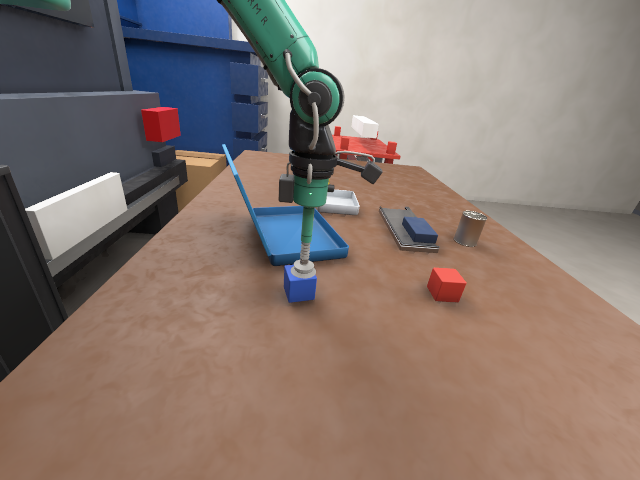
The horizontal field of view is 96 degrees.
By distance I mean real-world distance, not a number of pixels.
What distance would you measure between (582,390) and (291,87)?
0.574 meters

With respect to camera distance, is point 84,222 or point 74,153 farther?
point 74,153

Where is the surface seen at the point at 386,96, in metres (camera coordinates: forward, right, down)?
(3.251, 0.747, -1.612)

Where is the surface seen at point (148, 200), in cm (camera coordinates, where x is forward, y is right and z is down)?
(171.5, -101.6, -23.4)

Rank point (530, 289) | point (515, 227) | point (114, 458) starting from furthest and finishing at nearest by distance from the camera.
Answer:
point (515, 227), point (530, 289), point (114, 458)

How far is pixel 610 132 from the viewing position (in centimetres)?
350.3

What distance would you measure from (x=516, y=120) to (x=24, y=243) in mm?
4301

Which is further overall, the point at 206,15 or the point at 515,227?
the point at 515,227

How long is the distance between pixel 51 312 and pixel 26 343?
0.087 m

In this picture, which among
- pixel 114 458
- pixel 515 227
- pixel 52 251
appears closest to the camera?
pixel 114 458

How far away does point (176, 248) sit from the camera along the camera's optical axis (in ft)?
2.081

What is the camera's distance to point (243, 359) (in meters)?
0.400

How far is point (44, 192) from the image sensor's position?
1.190 meters

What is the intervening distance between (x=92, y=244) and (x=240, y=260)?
1065 millimetres

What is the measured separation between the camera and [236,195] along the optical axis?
95.9 centimetres

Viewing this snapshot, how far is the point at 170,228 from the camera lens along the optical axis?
71.2 centimetres

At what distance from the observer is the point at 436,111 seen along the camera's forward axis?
10.953 ft

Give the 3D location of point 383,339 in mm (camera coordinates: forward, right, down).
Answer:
(458, 100, 157)

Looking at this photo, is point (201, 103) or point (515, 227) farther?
point (515, 227)

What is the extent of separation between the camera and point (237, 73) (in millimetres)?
2486

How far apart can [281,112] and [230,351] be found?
3.322 meters

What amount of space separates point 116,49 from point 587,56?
173.91 inches

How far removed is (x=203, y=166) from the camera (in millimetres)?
2422
